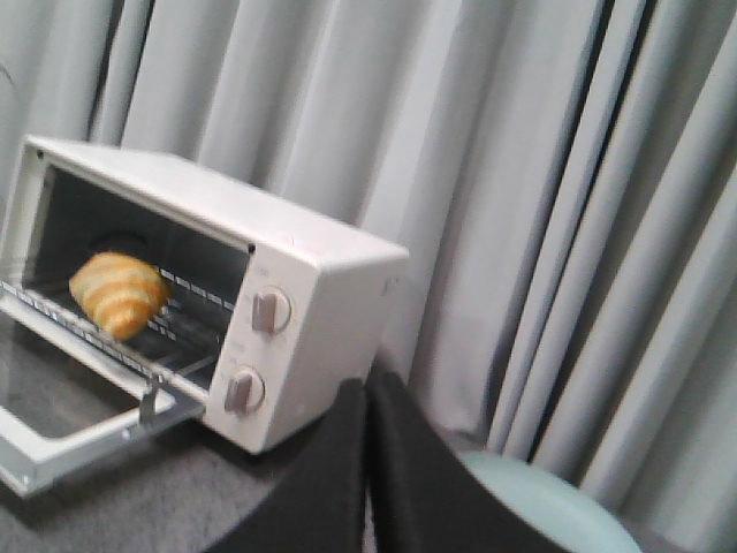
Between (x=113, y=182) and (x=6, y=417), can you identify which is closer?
(x=6, y=417)

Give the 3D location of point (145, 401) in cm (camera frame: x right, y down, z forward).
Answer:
(-18.4, 11.0, 45.8)

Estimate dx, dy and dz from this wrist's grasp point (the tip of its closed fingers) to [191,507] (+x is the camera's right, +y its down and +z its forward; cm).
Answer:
(-14.0, 15.4, 31.9)

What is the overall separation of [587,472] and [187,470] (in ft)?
1.48

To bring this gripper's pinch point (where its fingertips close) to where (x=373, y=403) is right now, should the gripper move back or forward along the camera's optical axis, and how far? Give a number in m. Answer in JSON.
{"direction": "back", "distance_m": 0.019}

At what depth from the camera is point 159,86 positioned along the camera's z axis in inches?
30.89

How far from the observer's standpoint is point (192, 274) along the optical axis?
0.71m

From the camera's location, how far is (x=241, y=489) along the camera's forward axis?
0.47 metres

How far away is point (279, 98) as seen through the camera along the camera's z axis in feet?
2.67

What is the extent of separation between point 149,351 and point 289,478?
0.54 metres

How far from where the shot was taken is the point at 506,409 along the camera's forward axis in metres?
0.68

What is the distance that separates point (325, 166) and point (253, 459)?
391mm

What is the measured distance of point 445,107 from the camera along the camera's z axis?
672 mm

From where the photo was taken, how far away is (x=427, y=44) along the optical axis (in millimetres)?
678

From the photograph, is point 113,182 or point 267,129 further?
point 267,129

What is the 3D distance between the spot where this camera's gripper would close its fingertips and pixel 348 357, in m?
0.45

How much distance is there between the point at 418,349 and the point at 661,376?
0.29m

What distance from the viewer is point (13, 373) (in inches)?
20.55

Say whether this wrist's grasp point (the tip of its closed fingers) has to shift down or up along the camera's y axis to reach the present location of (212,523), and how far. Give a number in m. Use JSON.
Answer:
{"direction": "down", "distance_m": 0.163}

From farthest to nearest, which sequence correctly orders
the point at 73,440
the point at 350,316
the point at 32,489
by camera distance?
the point at 350,316, the point at 73,440, the point at 32,489

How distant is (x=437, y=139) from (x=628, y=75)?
21.7 centimetres

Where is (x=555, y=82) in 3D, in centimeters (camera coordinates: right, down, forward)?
(20.7, -20.7, 64.4)

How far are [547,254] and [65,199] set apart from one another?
52.8 cm

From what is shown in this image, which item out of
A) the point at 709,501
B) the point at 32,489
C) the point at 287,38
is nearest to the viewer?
the point at 32,489

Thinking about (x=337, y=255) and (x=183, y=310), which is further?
(x=183, y=310)

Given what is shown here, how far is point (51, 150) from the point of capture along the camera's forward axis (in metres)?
0.55

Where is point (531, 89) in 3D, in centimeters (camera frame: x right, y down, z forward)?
(18.7, -20.7, 67.0)
